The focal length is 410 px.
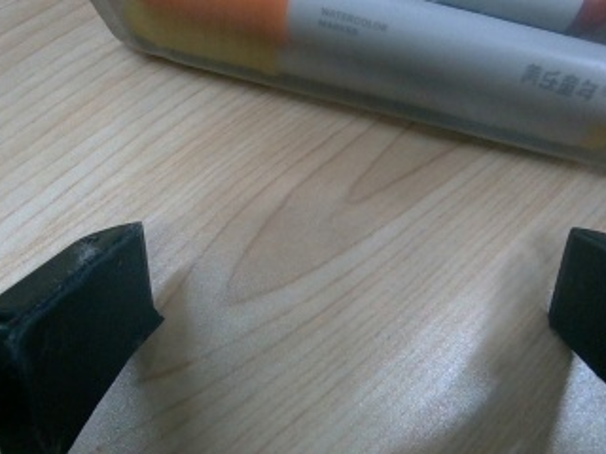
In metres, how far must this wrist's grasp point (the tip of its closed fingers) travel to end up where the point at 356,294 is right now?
0.015

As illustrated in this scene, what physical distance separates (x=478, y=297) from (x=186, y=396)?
73 mm

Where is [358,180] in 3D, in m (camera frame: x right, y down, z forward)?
(0.016, -0.013, 0.115)

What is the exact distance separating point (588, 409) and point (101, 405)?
0.357 feet

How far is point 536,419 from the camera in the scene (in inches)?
3.51

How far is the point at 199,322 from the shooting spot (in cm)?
9.9

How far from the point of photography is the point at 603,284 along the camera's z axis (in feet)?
0.239

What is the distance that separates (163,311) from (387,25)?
8.6cm

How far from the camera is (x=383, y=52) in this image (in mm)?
100

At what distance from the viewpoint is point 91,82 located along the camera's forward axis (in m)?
0.129

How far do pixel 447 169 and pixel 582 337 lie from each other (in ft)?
0.181

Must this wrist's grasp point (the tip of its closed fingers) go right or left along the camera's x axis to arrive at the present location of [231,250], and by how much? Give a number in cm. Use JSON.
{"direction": "left", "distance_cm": 3.0}

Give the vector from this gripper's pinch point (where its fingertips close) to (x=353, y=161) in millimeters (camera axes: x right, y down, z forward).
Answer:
(2, -26, 4)

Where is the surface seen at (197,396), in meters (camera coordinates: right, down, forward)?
(-0.023, 0.038, 0.092)

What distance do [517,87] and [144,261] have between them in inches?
3.68

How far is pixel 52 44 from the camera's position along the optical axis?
0.447 feet

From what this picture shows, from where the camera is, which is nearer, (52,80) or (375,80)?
(375,80)

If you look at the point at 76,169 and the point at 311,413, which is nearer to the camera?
the point at 311,413

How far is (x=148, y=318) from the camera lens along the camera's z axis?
91 millimetres

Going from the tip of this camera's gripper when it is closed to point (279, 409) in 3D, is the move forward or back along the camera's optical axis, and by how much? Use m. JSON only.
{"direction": "back", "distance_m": 0.023}

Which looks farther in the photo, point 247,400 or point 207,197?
point 207,197

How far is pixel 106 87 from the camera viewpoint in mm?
128

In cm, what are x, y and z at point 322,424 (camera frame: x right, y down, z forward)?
(0.4, 4.3, 8.9)

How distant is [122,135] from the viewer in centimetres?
12.1

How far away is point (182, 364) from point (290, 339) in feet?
0.083
